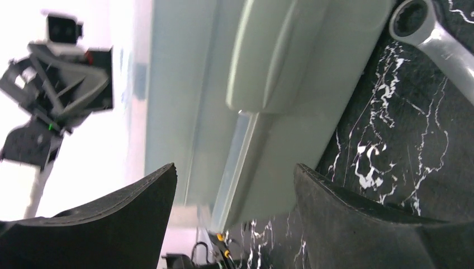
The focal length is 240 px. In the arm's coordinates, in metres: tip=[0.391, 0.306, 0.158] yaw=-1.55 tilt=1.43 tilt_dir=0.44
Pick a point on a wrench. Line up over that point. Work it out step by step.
Wrench: at (415, 28)
Going straight down, the gripper lands at: (396, 174)
Error right in the image ≈ 0.043 m
Error up in the image ≈ 0.104 m
Image right, in the arm's axes = (cos(yaw), sin(yaw)) = (cos(-1.55), sin(-1.55)) = (0.021, -1.000)
Image up, in the arm's axes = (-sin(yaw), cos(yaw)) = (1.000, 0.021)
Move = error right × image right + error up × image up = 0.043 × (0.021, -1.000) + 0.104 × (1.000, 0.021) = (0.105, -0.041) m
New position = tip + move = (0.391, 0.306) + (0.105, -0.041) = (0.496, 0.265) m
Length of the move = √(0.105² + (-0.041)²) = 0.113 m
Lined up before moving (within 0.02 m)? 0.113 ≥ 0.02, so no
